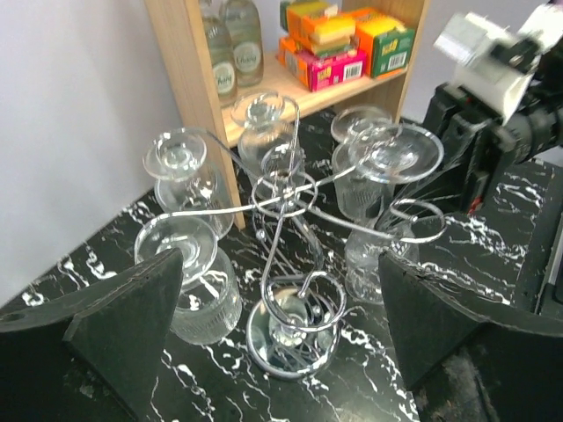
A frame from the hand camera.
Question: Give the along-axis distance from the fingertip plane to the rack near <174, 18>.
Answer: 0.368 metres

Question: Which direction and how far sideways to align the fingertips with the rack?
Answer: left 0.133 metres

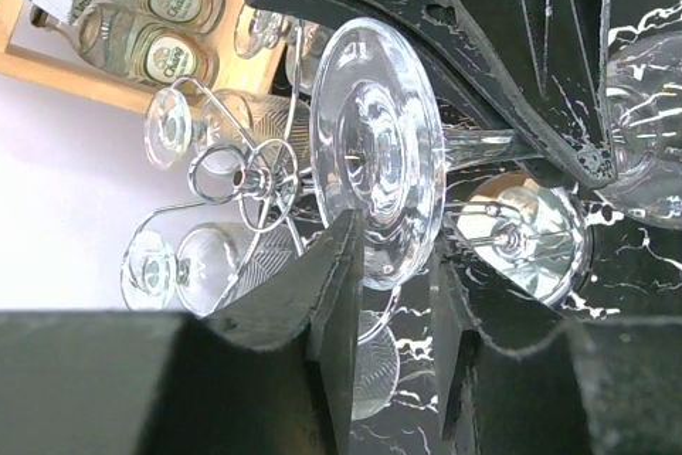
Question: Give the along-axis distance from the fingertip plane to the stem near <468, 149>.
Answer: 0.028 metres

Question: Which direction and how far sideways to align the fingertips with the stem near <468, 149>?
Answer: right 0.021 metres

